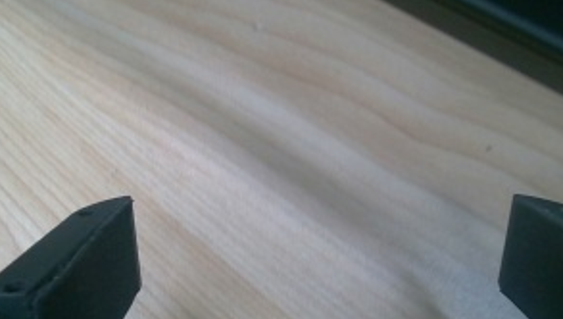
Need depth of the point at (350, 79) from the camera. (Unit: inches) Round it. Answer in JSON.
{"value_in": 6}
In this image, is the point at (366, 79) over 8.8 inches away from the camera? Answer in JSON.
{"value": false}
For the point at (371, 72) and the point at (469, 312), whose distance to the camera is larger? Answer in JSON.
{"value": "point at (371, 72)"}
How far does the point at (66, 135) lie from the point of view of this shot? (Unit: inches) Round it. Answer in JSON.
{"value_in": 5}
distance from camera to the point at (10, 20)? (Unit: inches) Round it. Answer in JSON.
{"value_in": 6}
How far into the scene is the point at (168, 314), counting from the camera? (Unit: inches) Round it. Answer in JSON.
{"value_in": 4}
